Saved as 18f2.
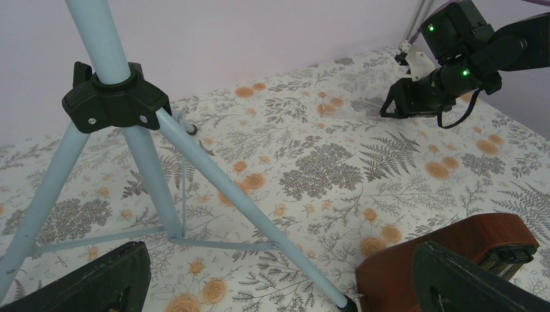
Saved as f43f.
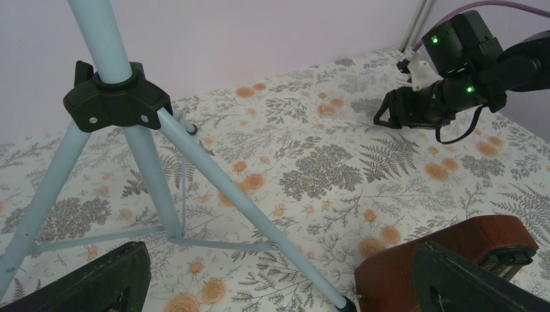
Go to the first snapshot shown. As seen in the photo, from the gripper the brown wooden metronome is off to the right.
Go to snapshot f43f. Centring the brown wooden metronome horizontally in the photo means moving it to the left.
